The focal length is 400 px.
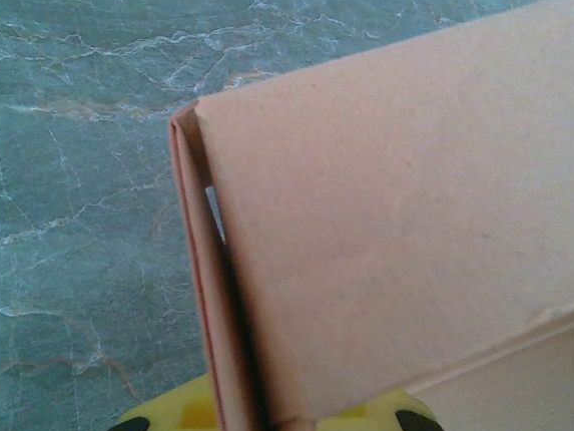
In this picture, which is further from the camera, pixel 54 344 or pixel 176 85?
pixel 176 85

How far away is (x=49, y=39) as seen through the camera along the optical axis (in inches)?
6.50

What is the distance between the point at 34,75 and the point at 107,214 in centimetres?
6.6

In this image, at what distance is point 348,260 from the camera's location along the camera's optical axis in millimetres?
82

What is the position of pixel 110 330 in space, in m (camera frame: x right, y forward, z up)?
(-0.067, 0.146, -0.044)

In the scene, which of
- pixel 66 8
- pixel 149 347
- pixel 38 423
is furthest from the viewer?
pixel 66 8

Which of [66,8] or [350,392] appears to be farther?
[66,8]

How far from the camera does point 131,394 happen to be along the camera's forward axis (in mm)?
144

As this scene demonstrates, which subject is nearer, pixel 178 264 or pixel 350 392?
pixel 350 392

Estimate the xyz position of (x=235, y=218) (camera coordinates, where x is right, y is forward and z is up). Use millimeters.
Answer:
(-11, 83, -1)

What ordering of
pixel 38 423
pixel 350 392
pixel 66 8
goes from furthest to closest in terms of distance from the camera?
1. pixel 66 8
2. pixel 38 423
3. pixel 350 392

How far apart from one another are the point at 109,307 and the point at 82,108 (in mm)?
85

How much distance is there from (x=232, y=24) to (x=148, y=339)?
0.170m

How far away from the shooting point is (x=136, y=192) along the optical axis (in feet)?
0.544

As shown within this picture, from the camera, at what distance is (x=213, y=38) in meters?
0.209

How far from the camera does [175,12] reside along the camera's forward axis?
0.201 metres

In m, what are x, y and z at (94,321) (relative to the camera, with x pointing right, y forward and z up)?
(-0.073, 0.145, -0.040)

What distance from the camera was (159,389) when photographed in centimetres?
14.9

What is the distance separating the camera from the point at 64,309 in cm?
14.1

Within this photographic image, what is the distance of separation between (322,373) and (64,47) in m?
0.174

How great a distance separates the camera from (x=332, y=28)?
257 mm

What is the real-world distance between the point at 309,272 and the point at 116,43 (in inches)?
6.27

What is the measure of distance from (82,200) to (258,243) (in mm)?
106
